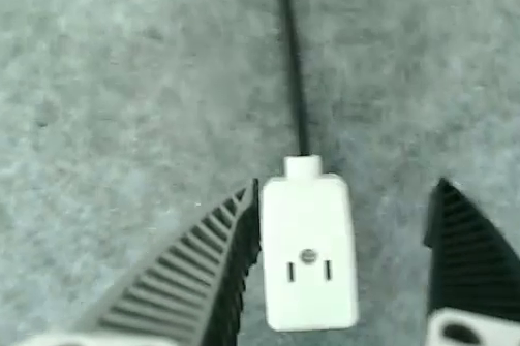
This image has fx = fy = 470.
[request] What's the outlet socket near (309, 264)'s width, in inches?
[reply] 0.9 in
